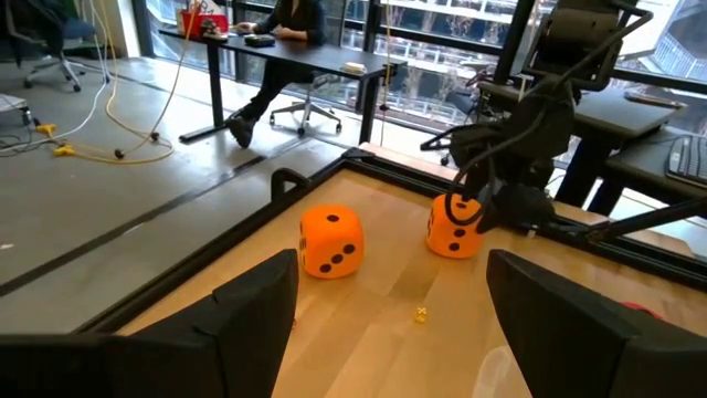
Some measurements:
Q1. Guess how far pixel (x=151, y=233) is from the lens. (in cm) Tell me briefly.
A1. Pixel (x=151, y=233) appears at a camera distance of 202.3 centimeters.

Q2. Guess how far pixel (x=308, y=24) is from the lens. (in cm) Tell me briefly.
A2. Pixel (x=308, y=24) appears at a camera distance of 285.5 centimeters.

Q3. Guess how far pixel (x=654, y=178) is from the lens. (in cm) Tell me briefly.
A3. Pixel (x=654, y=178) appears at a camera distance of 88.0 centimeters.

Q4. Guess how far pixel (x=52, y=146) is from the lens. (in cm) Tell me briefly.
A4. Pixel (x=52, y=146) appears at a camera distance of 271.3 centimeters.

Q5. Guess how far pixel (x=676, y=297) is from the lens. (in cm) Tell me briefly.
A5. Pixel (x=676, y=297) appears at a camera distance of 57.8 centimeters.

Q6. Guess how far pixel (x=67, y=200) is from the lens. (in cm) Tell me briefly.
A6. Pixel (x=67, y=200) appears at a camera distance of 218.5 centimeters.

